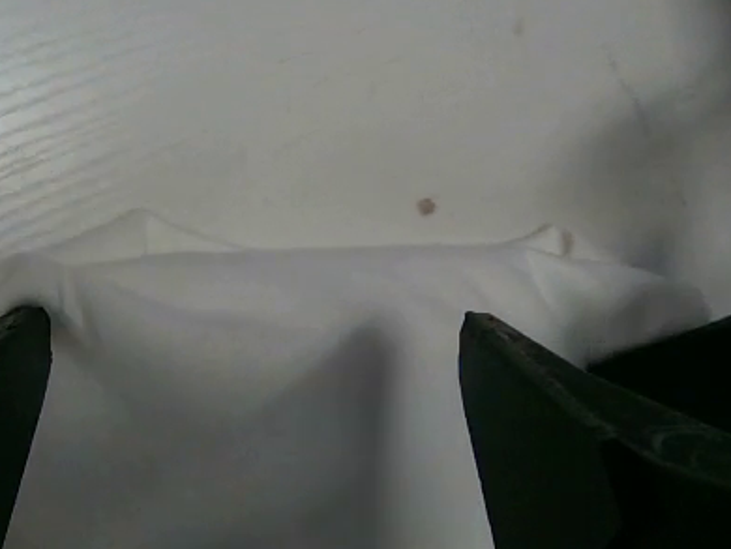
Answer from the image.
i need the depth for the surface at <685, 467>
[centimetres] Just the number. 7.5
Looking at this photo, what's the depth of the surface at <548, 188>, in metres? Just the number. 0.261
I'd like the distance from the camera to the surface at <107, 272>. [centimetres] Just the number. 16.8
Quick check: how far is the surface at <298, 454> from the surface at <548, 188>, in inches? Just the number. 5.1
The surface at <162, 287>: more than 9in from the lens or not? No.
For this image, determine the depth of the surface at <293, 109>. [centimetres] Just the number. 20.1
